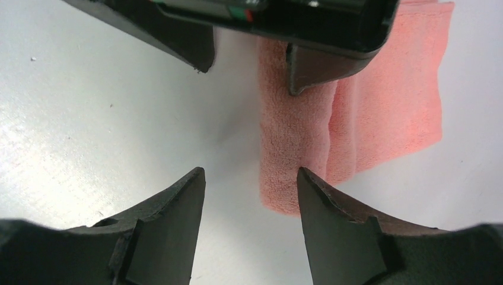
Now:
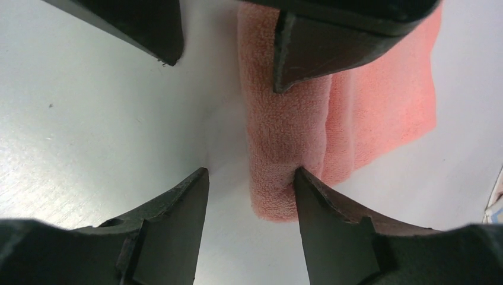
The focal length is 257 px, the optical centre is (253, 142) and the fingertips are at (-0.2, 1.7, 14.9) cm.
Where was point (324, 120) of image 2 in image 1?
[327, 119]
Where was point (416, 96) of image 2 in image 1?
[422, 108]
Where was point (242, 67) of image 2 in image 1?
[260, 69]
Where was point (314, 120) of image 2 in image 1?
[318, 115]
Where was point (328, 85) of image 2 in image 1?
[333, 89]
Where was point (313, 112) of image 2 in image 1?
[319, 109]
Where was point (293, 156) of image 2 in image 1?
[297, 149]
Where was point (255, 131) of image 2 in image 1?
[267, 126]
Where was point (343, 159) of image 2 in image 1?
[346, 160]
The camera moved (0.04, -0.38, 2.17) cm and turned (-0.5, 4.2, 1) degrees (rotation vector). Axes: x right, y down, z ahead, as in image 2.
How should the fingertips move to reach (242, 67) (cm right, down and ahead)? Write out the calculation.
Same point in image 1: (260, 69)
Lens distortion: small
Corrected for the turn = (260, 69) rotated by (0.5, -4.2, -1) degrees = (240, 67)
Disparity in x = 240 − 242 = -2 px, too small to triangulate
Estimated depth ≈ 13.3 cm
Right of the camera = (x − centre x) × depth ÷ focal length = (242 − 253) × 13.3 ÷ 257 = -0.6 cm
Down from the camera = (y − centre y) × depth ÷ focal length = (67 − 142) × 13.3 ÷ 257 = -3.9 cm
Offset = (right, down, depth) − fingertips = (-0.6, -3.9, 13.3) − (-0.2, 1.7, 14.9) = (-0.4, -5.6, -1.6) cm
Would closing now pinch that exact spot? no
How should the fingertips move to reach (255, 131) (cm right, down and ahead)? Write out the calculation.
Same point in image 1: (267, 126)
Lens distortion: small
Corrected for the turn = (267, 126) rotated by (0.5, -4.2, -1) degrees = (248, 124)
Disparity in x = 248 − 255 = -7 px, too small to triangulate
Estimated depth ≈ 14.2 cm
Right of the camera = (x − centre x) × depth ÷ focal length = (255 − 253) × 14.2 ÷ 257 = 0.1 cm
Down from the camera = (y − centre y) × depth ÷ focal length = (131 − 142) × 14.2 ÷ 257 = -0.6 cm
Offset = (right, down, depth) − fingertips = (0.1, -0.6, 14.2) − (-0.2, 1.7, 14.9) = (0.3, -2.3, -0.7) cm
Would closing now pinch that exact spot? no
